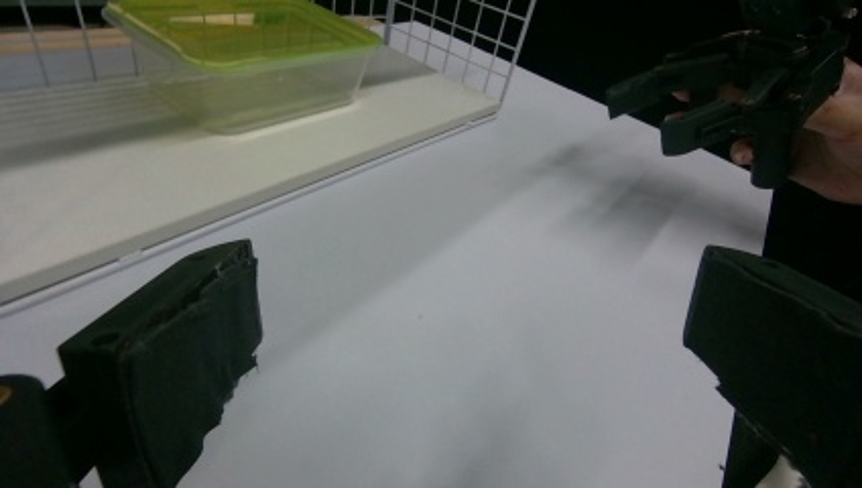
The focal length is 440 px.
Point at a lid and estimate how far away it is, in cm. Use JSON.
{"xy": [226, 35], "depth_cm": 32.2}
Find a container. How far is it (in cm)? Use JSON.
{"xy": [255, 64], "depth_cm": 24.8}
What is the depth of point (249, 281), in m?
0.083
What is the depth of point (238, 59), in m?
0.244
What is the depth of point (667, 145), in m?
0.272
